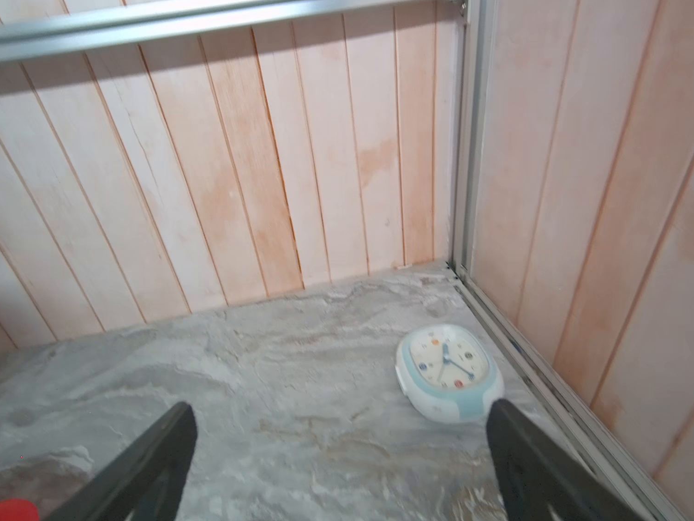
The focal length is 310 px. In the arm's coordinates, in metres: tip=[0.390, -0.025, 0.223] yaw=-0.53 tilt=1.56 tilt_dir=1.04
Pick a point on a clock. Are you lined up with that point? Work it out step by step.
Clock: pixel (445, 371)
Spot straight below the gripper: below the image
Error right in the image ≈ 0.087 m
Error up in the image ≈ 0.159 m
Image right, in the arm's axes = (cos(yaw), sin(yaw)) = (cos(-0.53), sin(-0.53)) = (0.863, -0.506)
Image up, in the arm's axes = (-sin(yaw), cos(yaw)) = (0.506, 0.863)
Move = error right * image right + error up * image up = 0.087 * (0.863, -0.506) + 0.159 * (0.506, 0.863) = (0.156, 0.093) m
Target = tip + move = (0.390, -0.025) + (0.156, 0.093) = (0.546, 0.068) m
Length of the move = sqrt(0.156^2 + 0.093^2) = 0.182 m
Lined up (within 0.02 m)? 0.182 >= 0.02, so no
